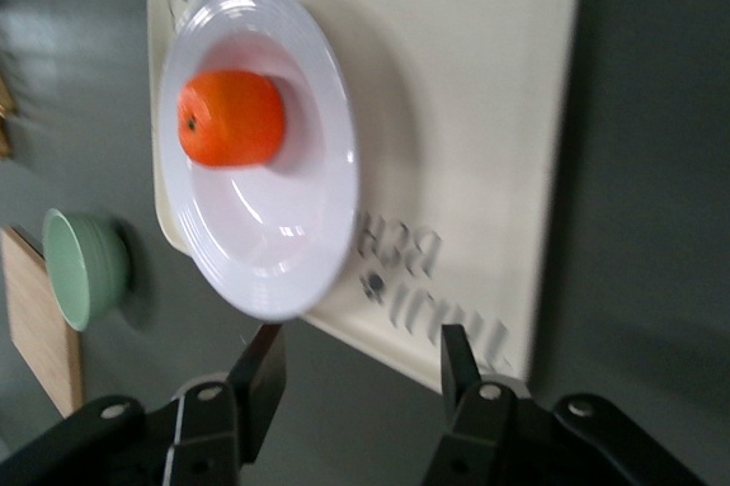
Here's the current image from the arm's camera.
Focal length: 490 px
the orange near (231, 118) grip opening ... 68 mm
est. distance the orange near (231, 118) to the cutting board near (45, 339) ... 755 mm
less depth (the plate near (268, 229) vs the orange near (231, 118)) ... the orange
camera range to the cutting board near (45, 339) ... 812 mm
